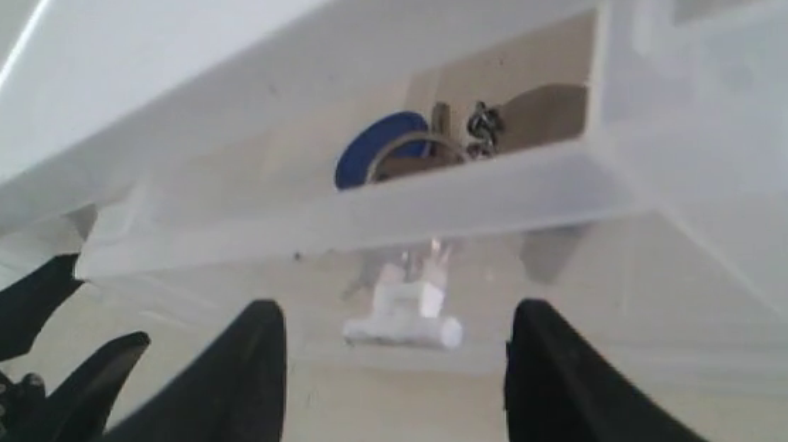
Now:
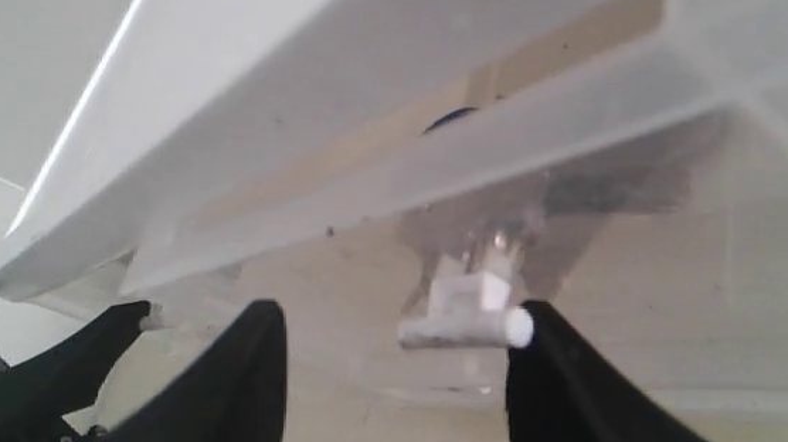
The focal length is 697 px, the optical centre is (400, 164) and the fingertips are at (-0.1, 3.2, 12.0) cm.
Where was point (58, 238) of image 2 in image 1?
[9, 191]
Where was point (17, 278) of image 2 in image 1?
out of view
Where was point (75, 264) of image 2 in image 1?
[21, 216]
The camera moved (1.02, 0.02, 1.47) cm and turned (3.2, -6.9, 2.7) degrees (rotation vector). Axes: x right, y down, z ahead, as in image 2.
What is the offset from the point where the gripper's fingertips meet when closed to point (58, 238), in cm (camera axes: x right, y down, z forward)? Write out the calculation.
Same point in image 1: (9, 191)
Lens distortion: small
Without the rotation = (9, 191) rotated by (-3.2, 6.9, -2.7) degrees = (114, 243)
Disparity in x = 114 - 58 = 56 px
Pixels from centre = 114 - 400 = -286 px
Depth = (focal length * move right - pixels from centre * move ahead) / disparity = (697 * 1.02 - (-286) * 1.47) / 56 = (710.94 - (-420.42)) / 56 = 1131.36 / 56 = 20.2 cm
Right of the camera = (x - centre x) * depth / focal length = (58 - 400) * 20.2 / 697 = -9.9 cm
Down from the camera = (y - centre y) * depth / focal length = (238 - 164) * 20.2 / 697 = 2.1 cm
From the fingertips = (right, down, depth) - fingertips = (-9.9, 2.1, 20.2) - (-0.1, 3.2, 12.0) = (-9.8, -1.1, 8.2) cm
If I closed now, would that point be between the fingertips? no
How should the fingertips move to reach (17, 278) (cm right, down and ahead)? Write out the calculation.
Same point in image 1: out of view, so can't triangulate
Depth by eye: about 25.3 cm
Right of the camera: about -13.7 cm
Down from the camera: about 4.1 cm
From the fingertips = (right, down, depth) - fingertips = (-13.7, 4.1, 25.3) - (-0.1, 3.2, 12.0) = (-13.6, 0.9, 13.3) cm
If I closed now, would that point be between the fingertips? no
